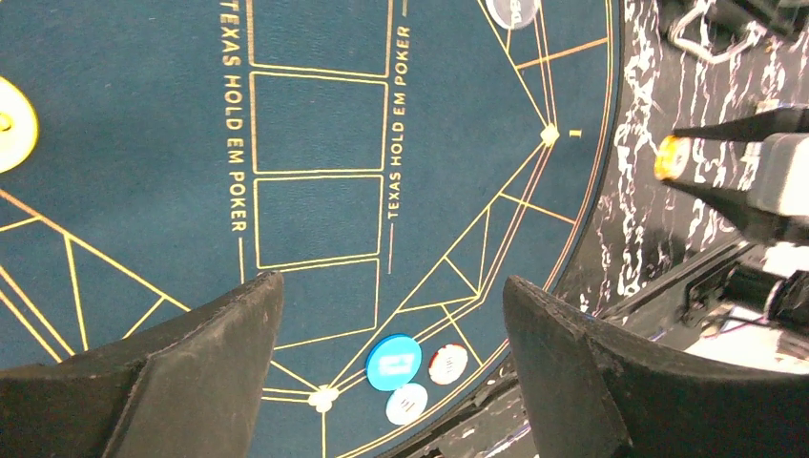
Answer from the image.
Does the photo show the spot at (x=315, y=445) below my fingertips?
Yes.

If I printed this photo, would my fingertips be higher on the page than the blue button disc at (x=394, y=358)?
Yes.

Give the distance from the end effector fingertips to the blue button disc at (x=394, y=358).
0.211 meters.

